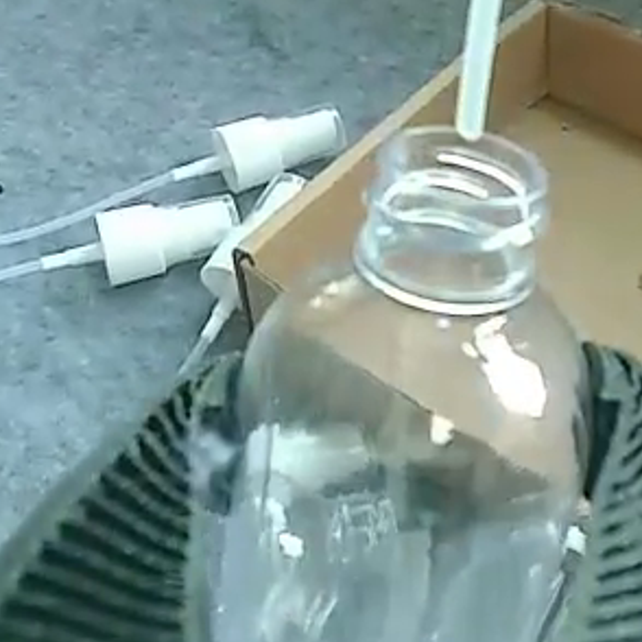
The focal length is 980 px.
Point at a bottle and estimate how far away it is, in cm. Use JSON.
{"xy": [411, 389], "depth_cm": 10.6}
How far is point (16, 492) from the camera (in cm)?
25.3
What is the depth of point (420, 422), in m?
0.106
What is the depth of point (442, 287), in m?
0.109
